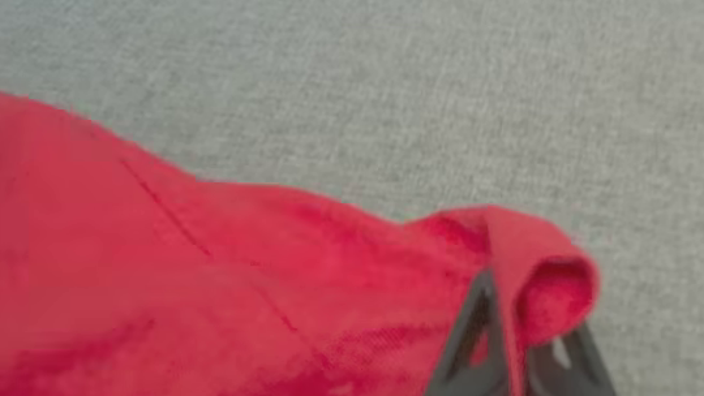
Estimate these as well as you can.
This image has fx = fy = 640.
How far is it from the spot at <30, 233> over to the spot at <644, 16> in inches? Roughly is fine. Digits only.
7
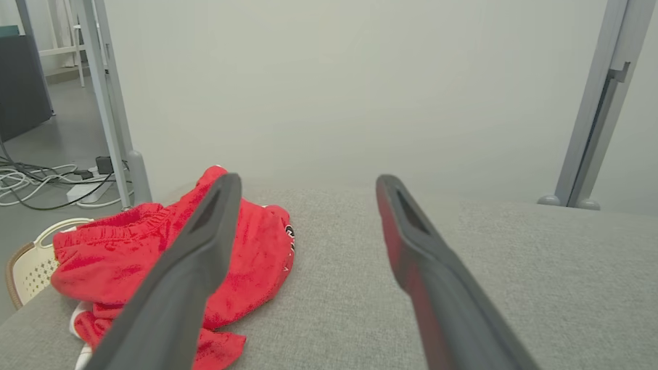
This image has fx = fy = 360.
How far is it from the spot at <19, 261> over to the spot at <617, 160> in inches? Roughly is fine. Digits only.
48
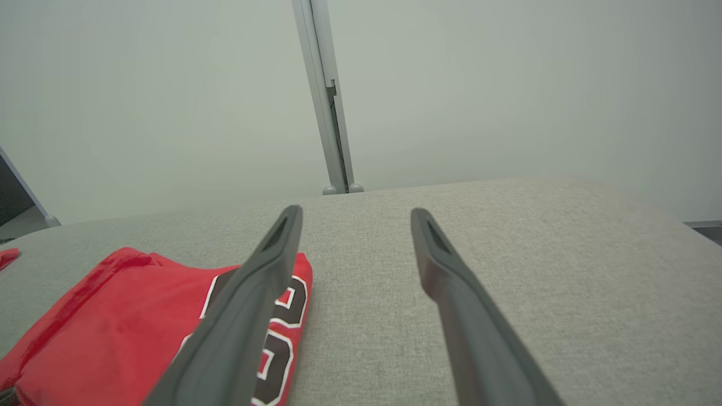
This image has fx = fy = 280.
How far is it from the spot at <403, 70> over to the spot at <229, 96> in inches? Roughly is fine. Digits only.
16
